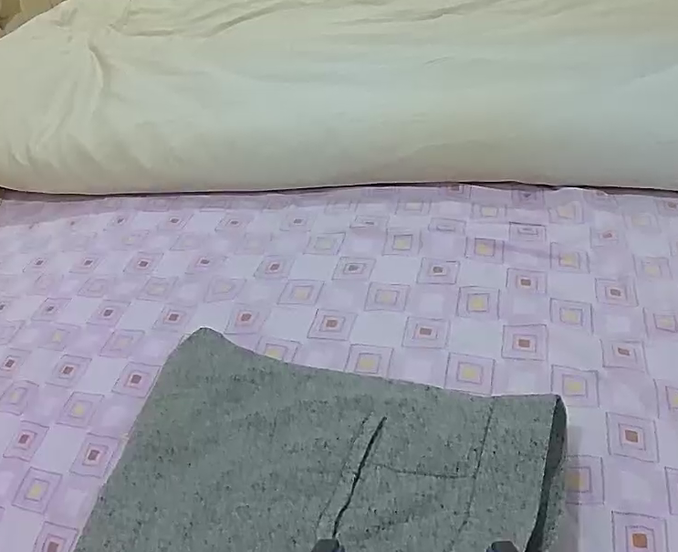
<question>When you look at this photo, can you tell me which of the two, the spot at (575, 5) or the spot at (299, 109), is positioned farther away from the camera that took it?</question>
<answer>The spot at (575, 5)</answer>
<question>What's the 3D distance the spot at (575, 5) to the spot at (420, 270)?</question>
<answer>0.585 m</answer>
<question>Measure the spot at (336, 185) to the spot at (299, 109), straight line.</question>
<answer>0.111 m</answer>
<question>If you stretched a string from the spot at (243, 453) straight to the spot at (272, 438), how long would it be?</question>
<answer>0.023 m</answer>
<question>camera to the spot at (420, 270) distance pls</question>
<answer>0.593 m</answer>
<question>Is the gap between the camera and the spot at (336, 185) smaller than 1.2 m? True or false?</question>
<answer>True</answer>
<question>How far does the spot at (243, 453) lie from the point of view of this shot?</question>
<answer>0.431 m</answer>
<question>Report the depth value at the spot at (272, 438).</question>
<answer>0.441 m</answer>
